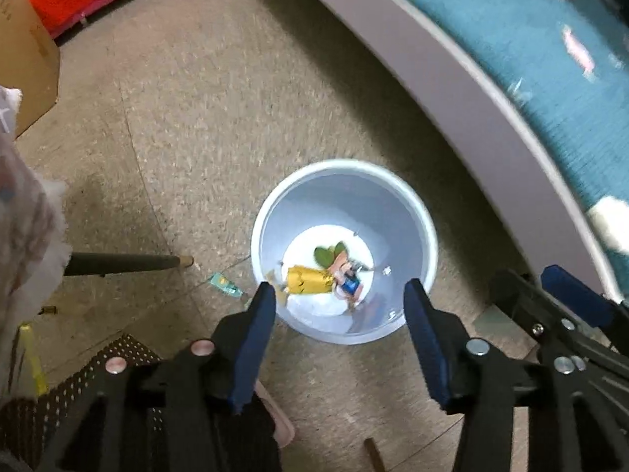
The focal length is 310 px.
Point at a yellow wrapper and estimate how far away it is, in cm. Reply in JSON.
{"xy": [309, 280], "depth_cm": 58.6}
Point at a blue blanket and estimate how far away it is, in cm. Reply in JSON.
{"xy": [560, 87], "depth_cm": 31.7}
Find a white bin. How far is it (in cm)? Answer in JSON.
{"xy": [346, 177], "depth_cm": 45.0}
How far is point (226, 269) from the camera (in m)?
0.61
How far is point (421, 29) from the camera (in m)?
0.37
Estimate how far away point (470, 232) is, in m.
0.71
